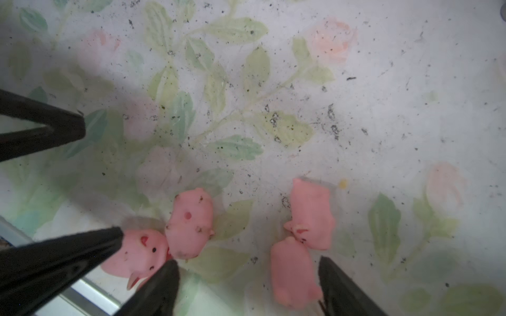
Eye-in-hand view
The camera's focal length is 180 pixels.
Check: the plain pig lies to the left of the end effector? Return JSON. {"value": false}
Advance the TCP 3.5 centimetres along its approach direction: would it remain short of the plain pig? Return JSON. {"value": false}
